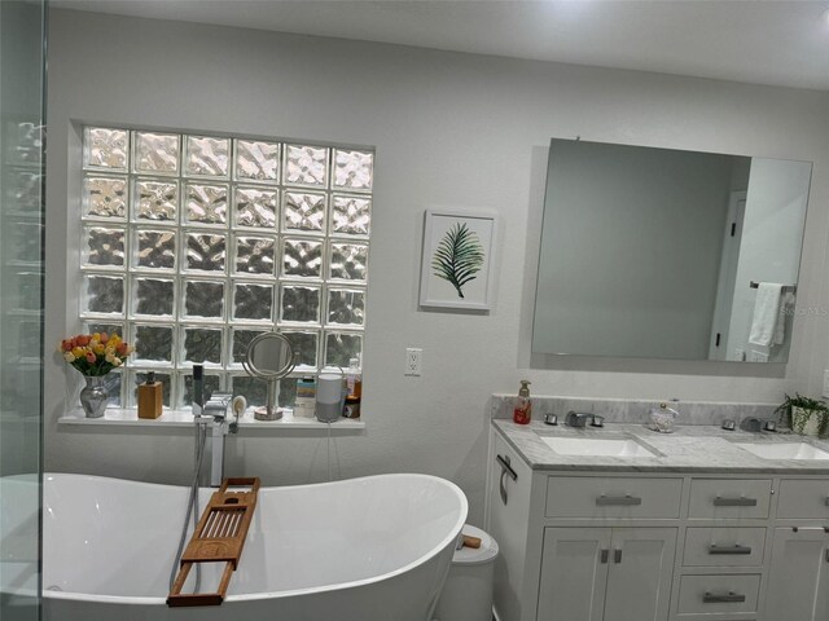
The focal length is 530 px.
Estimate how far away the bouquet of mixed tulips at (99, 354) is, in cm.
211.7
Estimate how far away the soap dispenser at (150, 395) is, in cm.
223.8
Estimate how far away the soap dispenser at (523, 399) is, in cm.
232.2
